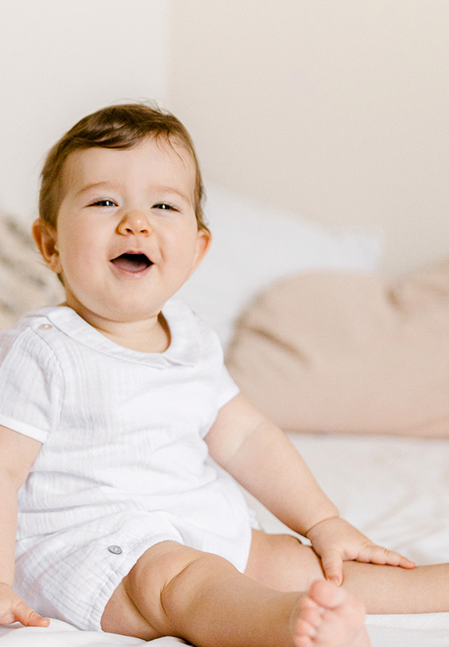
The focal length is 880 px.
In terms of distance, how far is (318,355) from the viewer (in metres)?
1.63

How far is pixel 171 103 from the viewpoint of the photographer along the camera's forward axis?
247 cm

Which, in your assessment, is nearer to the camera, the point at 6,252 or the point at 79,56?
the point at 6,252

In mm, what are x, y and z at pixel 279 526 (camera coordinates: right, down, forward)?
(71, 258, 1134)

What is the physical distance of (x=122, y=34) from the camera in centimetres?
237

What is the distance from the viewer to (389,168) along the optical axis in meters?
2.10

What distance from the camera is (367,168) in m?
2.13

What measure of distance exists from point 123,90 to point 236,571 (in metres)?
1.87

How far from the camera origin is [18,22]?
6.73 feet

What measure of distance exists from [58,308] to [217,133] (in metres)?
1.52

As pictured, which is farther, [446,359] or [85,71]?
[85,71]

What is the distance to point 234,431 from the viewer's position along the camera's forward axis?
3.27 ft

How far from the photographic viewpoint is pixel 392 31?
81.1 inches

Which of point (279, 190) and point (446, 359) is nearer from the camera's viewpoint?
point (446, 359)

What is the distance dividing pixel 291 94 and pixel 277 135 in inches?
4.2

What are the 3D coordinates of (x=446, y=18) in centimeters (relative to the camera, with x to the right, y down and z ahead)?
(50, -69, 199)

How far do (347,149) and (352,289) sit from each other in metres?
0.56

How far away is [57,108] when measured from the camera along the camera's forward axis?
7.11 ft

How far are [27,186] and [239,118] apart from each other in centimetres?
58

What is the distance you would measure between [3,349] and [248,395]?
78 cm

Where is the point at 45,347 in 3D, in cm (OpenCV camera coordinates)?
(-17, 2, 86)
